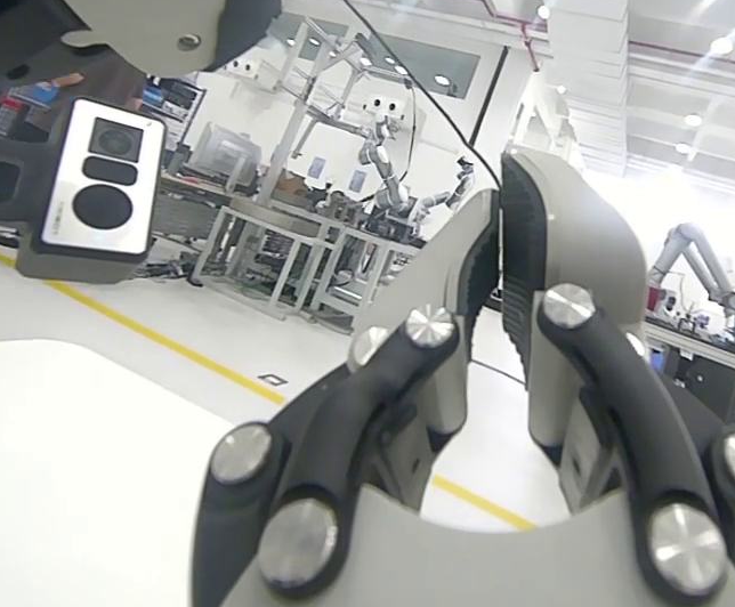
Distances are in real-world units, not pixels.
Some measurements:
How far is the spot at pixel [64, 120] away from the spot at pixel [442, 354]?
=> 0.7 feet
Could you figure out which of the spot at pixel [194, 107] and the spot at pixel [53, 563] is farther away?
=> the spot at pixel [194, 107]
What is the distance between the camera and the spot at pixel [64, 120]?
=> 0.7 feet
